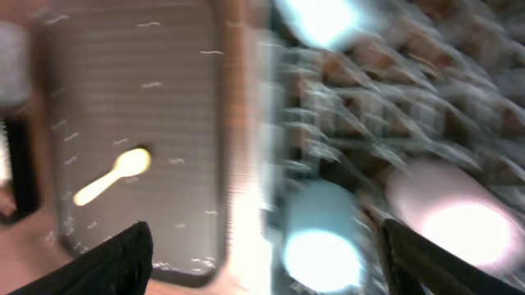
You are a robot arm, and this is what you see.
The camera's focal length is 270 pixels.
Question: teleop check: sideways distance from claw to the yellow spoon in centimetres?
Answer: Left 18.4 centimeters

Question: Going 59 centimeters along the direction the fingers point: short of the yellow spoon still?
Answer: No

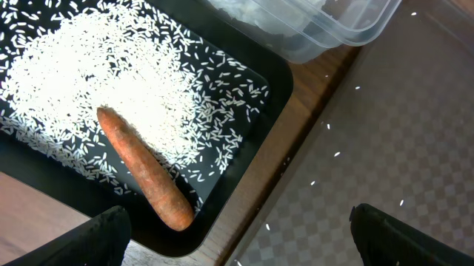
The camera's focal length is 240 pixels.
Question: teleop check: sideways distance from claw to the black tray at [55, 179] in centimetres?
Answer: Left 15.4 centimeters

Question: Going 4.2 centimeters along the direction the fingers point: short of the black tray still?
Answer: Yes

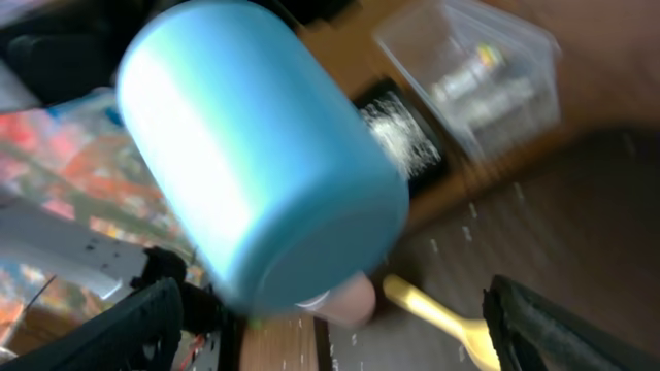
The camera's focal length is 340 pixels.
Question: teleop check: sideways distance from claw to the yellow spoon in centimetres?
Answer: Right 11.0 centimeters

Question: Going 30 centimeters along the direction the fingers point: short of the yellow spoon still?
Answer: No

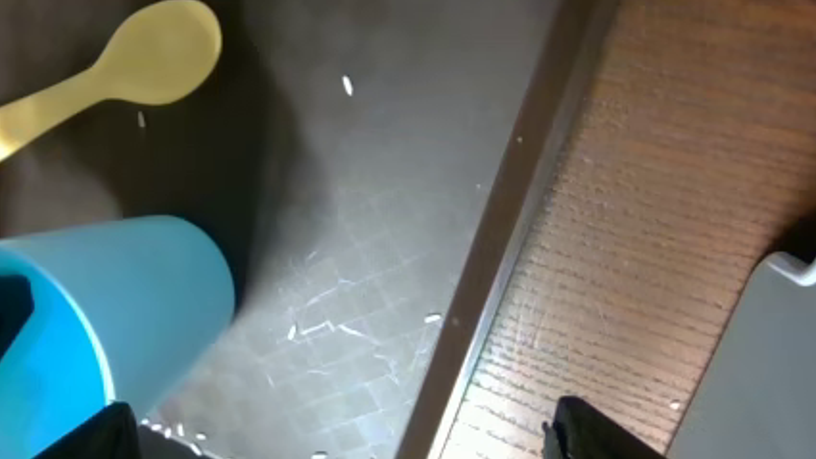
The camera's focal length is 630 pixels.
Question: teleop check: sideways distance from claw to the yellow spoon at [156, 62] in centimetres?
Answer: Left 6.4 centimeters

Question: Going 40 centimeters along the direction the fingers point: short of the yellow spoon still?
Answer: No

